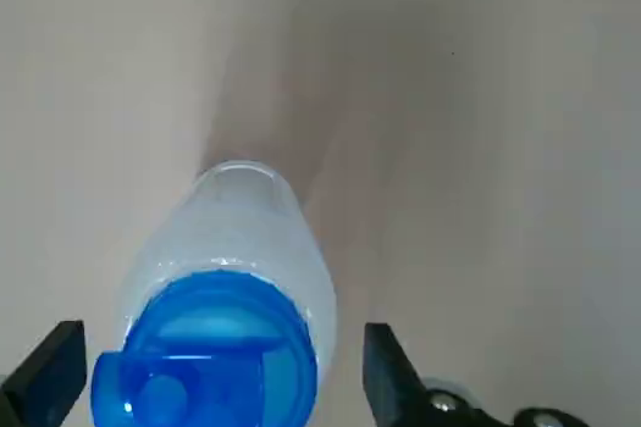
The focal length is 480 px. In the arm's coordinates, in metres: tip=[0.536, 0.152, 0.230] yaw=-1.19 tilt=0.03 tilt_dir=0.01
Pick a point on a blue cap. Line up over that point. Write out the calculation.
Blue cap: pixel (208, 382)
Where the gripper would land: (227, 329)
Offset right in the image ≈ -0.005 m
Offset up in the image ≈ -0.010 m
Image right, in the arm's axes = (cos(yaw), sin(yaw)) = (cos(-1.19), sin(-1.19)) = (0.372, -0.928)
Image up, in the arm's axes = (-sin(yaw), cos(yaw)) = (0.928, 0.372)
Move = offset right × image right + offset up × image up = -0.005 × (0.372, -0.928) + (-0.010) × (0.928, 0.372) = (-0.011, 0.001) m
New position = tip + move = (0.536, 0.152) + (-0.011, 0.001) = (0.525, 0.153) m
Length of the move = √((-0.011)² + 0.001²) = 0.011 m
Already lined up (within 0.02 m)? 0.011 < 0.02, so yes
